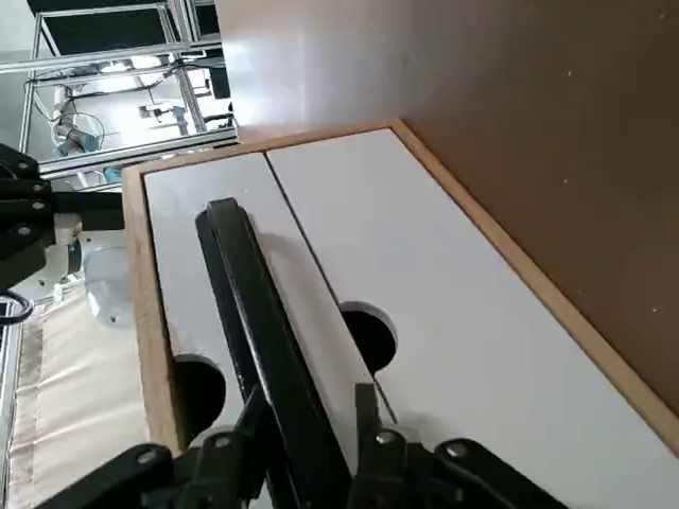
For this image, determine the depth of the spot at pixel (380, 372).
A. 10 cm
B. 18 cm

B.

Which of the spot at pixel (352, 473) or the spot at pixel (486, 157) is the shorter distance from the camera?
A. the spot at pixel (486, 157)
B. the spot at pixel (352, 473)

B.

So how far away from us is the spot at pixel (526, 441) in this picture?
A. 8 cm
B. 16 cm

B.

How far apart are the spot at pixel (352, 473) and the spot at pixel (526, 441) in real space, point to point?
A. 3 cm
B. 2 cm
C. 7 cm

C.

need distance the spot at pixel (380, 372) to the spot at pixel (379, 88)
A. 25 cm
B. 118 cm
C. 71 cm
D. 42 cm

A.

